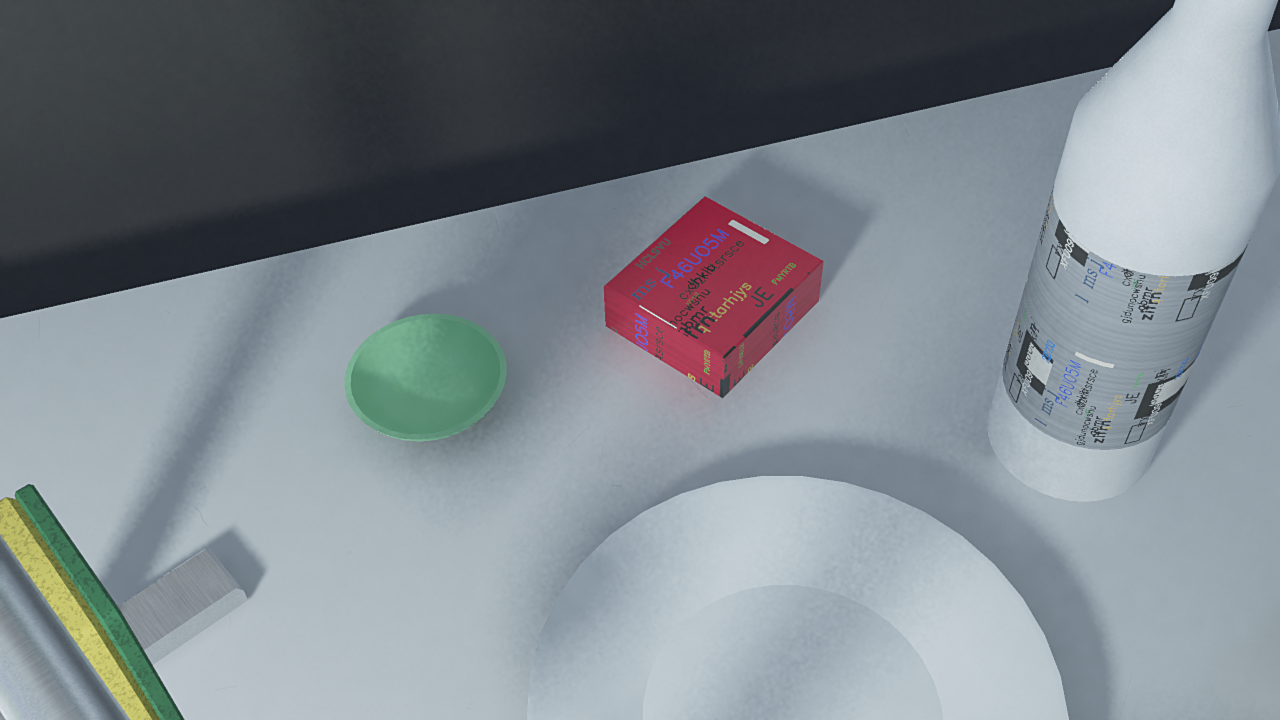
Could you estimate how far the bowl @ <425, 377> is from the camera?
69.4 centimetres
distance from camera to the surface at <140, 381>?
70.0 centimetres
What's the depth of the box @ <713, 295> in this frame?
68.9 centimetres
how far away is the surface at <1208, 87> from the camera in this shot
48.5 centimetres
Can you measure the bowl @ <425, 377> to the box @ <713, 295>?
14.6 centimetres
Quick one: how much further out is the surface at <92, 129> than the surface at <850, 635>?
18.4 centimetres
